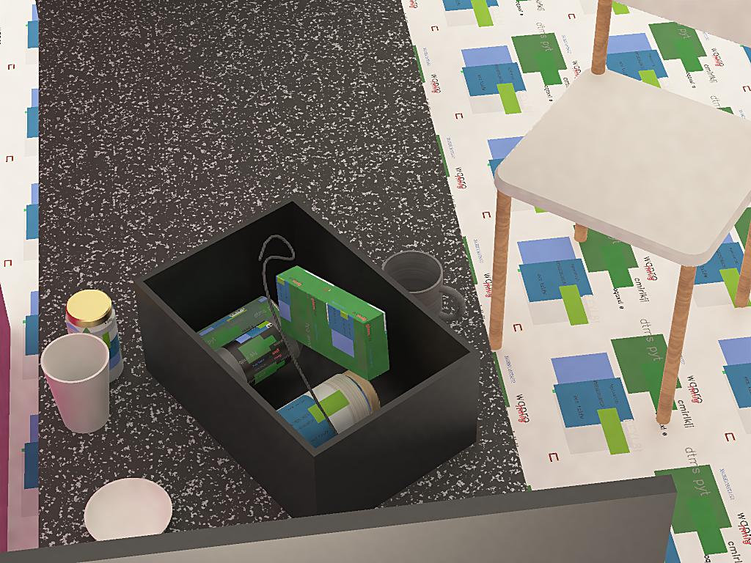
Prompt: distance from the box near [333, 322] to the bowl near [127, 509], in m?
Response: 0.35 metres

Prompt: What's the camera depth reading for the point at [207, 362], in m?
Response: 2.12 metres

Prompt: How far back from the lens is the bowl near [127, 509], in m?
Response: 2.14 metres

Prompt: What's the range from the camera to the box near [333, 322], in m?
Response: 2.13 metres

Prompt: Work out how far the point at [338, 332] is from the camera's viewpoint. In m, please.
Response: 2.13 metres

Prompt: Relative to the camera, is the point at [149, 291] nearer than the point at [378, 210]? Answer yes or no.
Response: yes

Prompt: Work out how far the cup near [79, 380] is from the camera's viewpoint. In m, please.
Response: 2.26 metres

